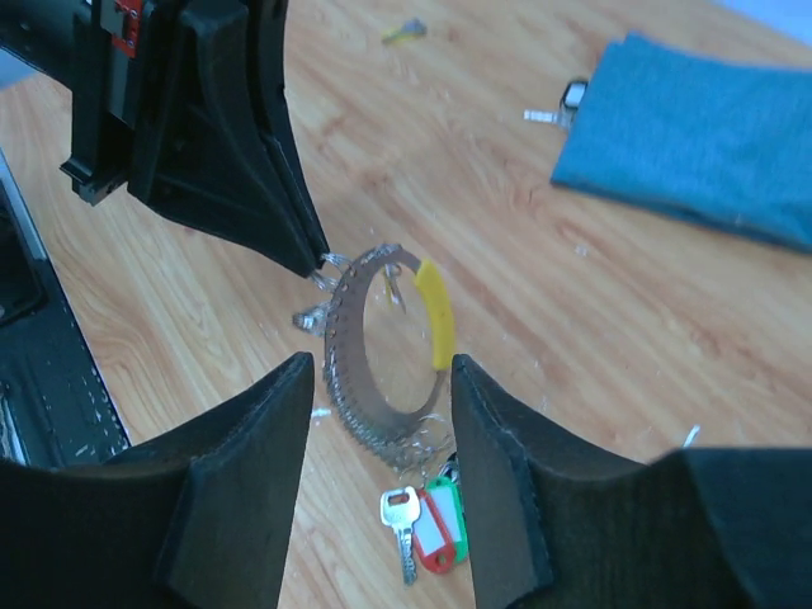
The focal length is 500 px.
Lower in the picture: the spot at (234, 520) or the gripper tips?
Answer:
The spot at (234, 520) is lower in the picture.
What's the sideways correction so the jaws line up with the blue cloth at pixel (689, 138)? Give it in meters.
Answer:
0.253m right, more or less.
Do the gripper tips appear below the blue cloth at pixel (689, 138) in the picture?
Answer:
Yes.
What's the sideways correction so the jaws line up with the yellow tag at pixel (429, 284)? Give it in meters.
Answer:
0.022m right, more or less.
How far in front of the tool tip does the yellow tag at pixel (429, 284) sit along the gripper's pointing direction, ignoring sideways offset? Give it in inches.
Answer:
4.4in forward.
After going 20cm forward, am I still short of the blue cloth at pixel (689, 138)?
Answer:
Yes
